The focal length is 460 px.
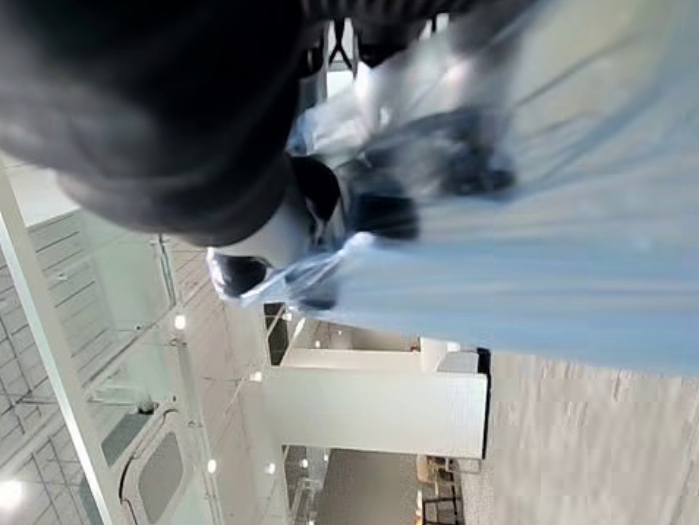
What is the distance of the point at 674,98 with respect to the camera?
119 millimetres

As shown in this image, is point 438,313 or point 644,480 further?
point 644,480

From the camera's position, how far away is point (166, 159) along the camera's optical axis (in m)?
0.049

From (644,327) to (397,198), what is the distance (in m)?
0.067

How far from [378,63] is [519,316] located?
79mm

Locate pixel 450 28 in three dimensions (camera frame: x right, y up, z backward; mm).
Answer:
(26, 60, -123)

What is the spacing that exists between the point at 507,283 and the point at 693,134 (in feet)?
0.177

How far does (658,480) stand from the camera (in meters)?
1.544

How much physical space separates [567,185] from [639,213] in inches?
0.67

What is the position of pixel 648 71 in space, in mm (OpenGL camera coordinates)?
(71, 46, -120)

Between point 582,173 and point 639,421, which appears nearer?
point 582,173

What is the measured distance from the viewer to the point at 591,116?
0.120 meters

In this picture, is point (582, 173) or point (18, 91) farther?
point (582, 173)

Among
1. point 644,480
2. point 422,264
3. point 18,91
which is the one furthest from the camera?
point 644,480

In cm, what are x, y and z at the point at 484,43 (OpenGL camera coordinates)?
(3.4, 5.5, -12.2)

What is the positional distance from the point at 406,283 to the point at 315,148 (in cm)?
4.3

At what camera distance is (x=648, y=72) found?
0.395 feet

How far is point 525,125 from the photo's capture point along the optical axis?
12.0 centimetres

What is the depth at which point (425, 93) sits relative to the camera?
0.403 ft

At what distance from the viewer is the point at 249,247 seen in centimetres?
8.1

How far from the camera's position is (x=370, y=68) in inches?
4.89

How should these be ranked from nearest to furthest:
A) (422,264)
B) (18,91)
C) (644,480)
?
(18,91), (422,264), (644,480)

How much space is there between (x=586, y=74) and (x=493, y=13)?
0.027m
